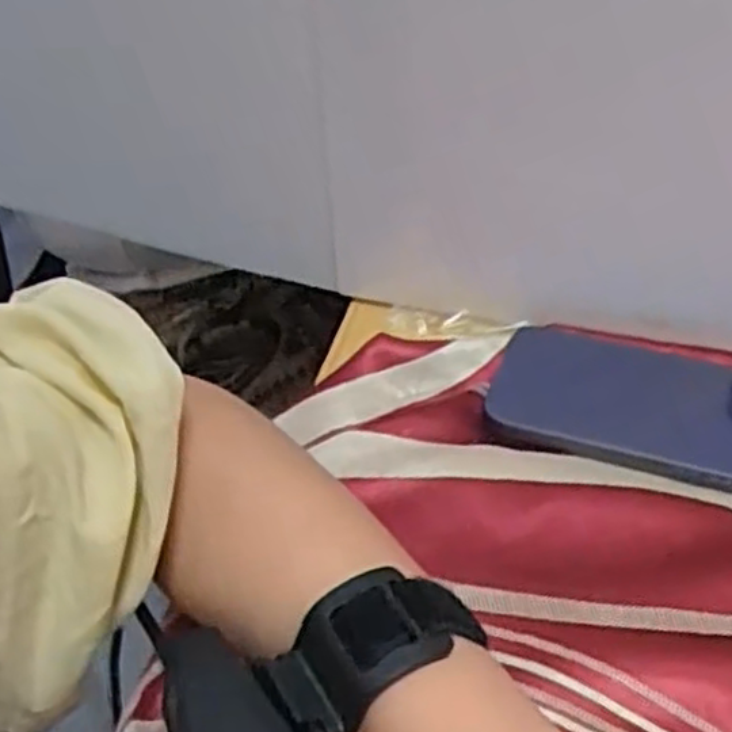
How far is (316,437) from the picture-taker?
0.401 m

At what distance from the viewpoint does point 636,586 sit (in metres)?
0.341

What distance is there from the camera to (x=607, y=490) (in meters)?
0.380

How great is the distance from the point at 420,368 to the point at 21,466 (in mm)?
197

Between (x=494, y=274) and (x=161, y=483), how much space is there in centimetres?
22.7

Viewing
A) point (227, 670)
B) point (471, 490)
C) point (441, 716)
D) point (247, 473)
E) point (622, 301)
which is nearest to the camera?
point (441, 716)

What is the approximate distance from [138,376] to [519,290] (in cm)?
22.9

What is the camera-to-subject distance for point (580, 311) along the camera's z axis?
46.6 centimetres

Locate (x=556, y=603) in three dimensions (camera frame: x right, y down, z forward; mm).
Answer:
(69, 86, 335)

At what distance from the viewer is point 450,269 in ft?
1.519

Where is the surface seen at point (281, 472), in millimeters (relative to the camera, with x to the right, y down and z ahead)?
(-30, 37, 329)

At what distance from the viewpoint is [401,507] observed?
0.370 m

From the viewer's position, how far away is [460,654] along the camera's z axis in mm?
273

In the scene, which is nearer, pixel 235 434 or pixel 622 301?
pixel 235 434

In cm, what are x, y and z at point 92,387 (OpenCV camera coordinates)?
(-8.5, 0.7, 29.6)

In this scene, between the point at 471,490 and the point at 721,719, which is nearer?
the point at 721,719

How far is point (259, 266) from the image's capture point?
0.496 m

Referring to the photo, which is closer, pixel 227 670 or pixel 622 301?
pixel 227 670

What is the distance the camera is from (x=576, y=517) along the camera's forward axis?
1.211ft

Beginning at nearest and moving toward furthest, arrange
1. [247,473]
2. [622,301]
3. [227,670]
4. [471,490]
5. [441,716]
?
1. [441,716]
2. [227,670]
3. [247,473]
4. [471,490]
5. [622,301]

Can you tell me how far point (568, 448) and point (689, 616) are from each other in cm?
9.0

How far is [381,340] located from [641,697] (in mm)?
190
